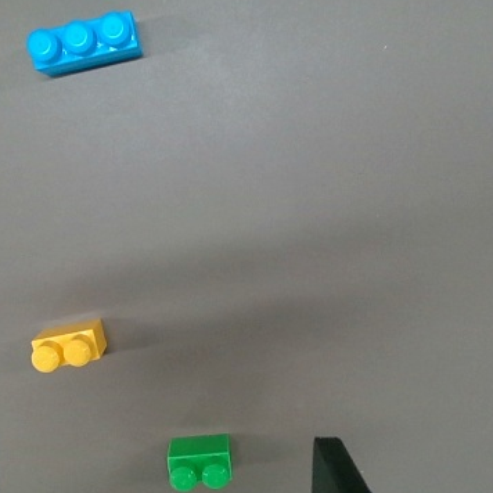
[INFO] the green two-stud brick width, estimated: 6.2 cm
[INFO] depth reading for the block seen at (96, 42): 46.5 cm
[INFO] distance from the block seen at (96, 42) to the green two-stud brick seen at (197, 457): 40.5 cm
